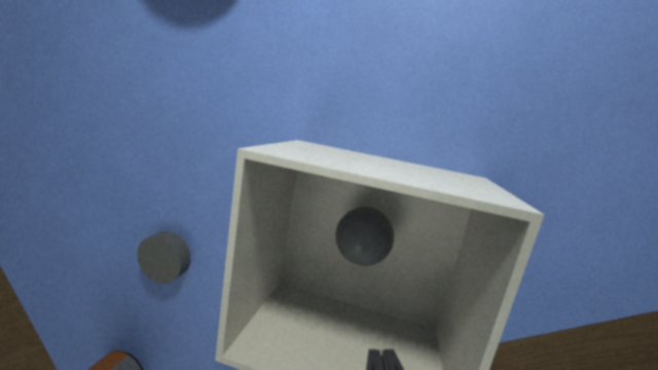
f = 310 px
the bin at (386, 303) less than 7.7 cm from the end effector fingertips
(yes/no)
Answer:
no
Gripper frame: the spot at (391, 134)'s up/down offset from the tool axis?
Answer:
up by 4.8 cm
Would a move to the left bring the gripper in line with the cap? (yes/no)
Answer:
yes
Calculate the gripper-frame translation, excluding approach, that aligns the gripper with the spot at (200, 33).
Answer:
left by 11.9 cm / up by 11.4 cm
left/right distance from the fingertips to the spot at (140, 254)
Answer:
left by 18.7 cm
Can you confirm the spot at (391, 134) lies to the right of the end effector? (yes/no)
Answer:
yes
